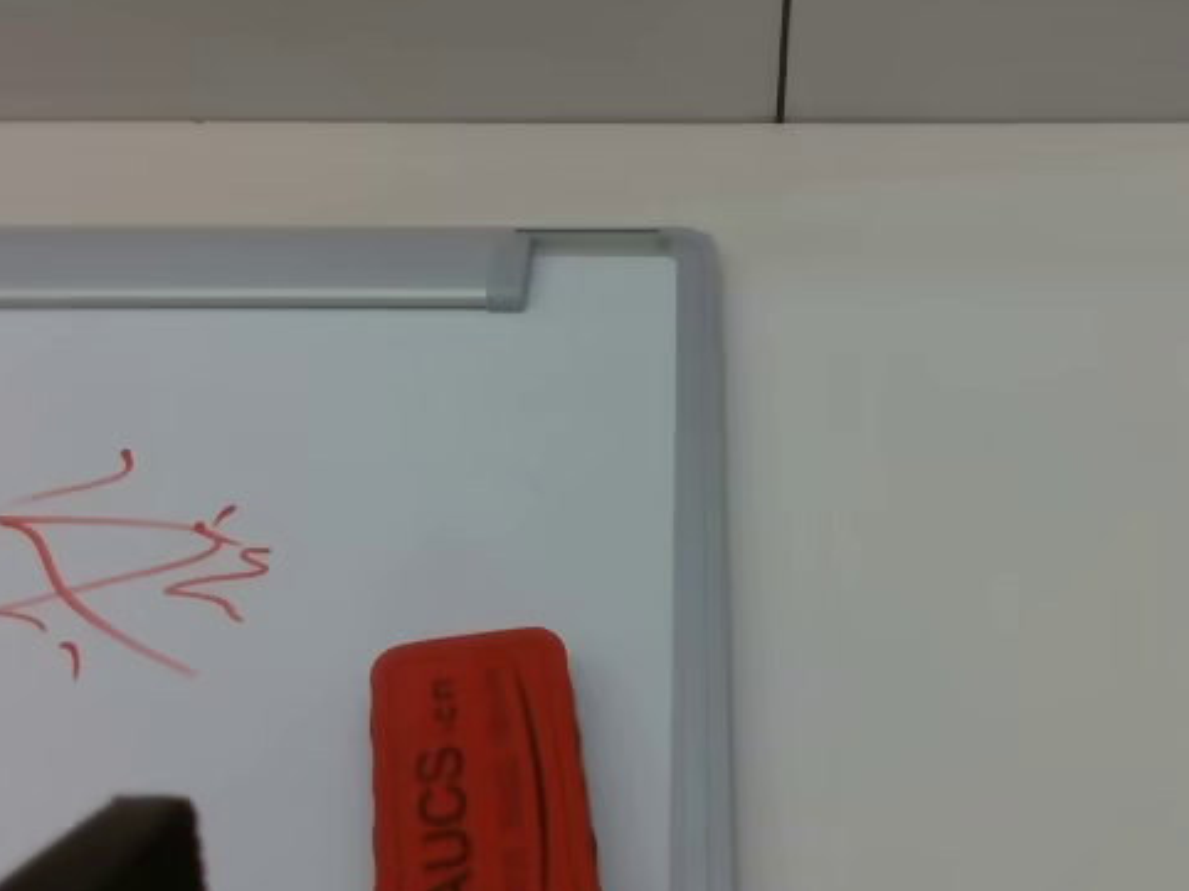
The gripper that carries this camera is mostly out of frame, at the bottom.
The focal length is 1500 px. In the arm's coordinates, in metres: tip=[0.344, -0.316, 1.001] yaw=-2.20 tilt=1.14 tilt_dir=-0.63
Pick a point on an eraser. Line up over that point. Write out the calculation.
Eraser: pixel (477, 823)
Where the gripper would land: below the image
Offset right in the image ~ -0.054 m
Offset up in the image ~ 0.134 m
Image right, in the arm's axes = (cos(yaw), sin(yaw)) = (cos(-2.20), sin(-2.20)) = (-0.589, -0.808)
Image up, in the arm's axes = (-sin(yaw), cos(yaw)) = (0.808, -0.589)
Move = offset right * image right + offset up * image up = -0.054 * (-0.589, -0.808) + 0.134 * (0.808, -0.589) = (0.140, -0.035) m
Goal = tip + move = (0.344, -0.316) + (0.140, -0.035) = (0.484, -0.351) m
Distance to move = sqrt(0.140**2 + (-0.035)**2) = 0.144 m
Lined up already (within 0.02 m)? 0.144 >= 0.02, so no
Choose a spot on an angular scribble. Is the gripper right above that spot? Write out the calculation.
Angular scribble: pixel (114, 573)
Where the gripper would land: below the image
Offset right in the image ~ -0.174 m
Offset up in the image ~ 0.236 m
Image right, in the arm's axes = (cos(yaw), sin(yaw)) = (cos(-2.20), sin(-2.20)) = (-0.589, -0.808)
Image up, in the arm's axes = (-sin(yaw), cos(yaw)) = (0.808, -0.589)
Move = offset right * image right + offset up * image up = -0.174 * (-0.589, -0.808) + 0.236 * (0.808, -0.589) = (0.293, 0.002) m
Goal = tip + move = (0.344, -0.316) + (0.293, 0.002) = (0.637, -0.314) m
Distance to move = sqrt(0.293**2 + 0.002**2) = 0.293 m
Lined up (within 0.02 m)? 0.293 >= 0.02, so no
